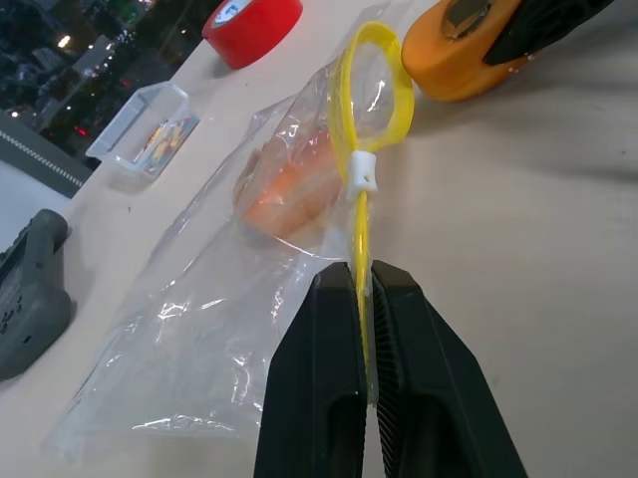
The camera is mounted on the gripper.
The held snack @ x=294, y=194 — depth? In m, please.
Roughly 0.195 m from the viewpoint.
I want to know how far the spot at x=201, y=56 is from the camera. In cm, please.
Looks like 55.9 cm.
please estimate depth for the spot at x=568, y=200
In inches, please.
5.4 in.
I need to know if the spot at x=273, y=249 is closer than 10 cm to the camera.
No.
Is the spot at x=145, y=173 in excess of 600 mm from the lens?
No.
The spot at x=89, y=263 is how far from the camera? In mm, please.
375 mm from the camera.
